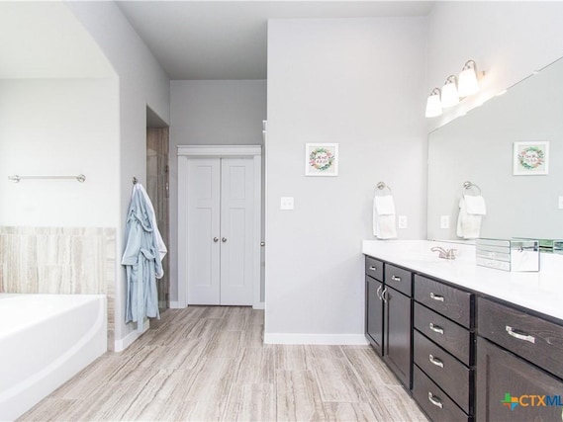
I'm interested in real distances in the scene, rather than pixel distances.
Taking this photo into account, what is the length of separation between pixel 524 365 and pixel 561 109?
46.7 inches

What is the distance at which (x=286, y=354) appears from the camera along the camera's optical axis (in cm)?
248

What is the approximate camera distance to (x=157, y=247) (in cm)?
275

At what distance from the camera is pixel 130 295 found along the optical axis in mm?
2567

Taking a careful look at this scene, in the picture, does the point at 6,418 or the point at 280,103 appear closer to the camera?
the point at 6,418

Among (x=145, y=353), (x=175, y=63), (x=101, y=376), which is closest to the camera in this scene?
(x=101, y=376)

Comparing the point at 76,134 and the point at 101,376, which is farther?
the point at 76,134

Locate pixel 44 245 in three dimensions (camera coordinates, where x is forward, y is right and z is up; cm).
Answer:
(244, -196, -28)

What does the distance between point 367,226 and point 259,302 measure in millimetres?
1761

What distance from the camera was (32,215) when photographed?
245 centimetres

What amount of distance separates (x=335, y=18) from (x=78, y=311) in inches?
123

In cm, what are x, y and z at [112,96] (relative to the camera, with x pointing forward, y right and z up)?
(246, -139, 94)

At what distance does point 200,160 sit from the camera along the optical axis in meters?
3.85

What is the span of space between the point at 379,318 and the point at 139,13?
3150 millimetres

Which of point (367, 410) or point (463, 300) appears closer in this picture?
point (463, 300)

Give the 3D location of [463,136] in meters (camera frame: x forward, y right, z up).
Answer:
(2.24, 1.29, 0.53)

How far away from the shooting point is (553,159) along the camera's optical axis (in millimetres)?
1517

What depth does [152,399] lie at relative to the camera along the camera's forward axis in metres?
1.81

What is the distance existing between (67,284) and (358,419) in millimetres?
2368

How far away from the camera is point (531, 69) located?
1.67 metres

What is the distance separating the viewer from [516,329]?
3.50 feet

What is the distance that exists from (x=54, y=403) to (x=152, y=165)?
2655mm

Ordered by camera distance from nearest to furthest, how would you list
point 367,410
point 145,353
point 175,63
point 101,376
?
point 367,410
point 101,376
point 145,353
point 175,63
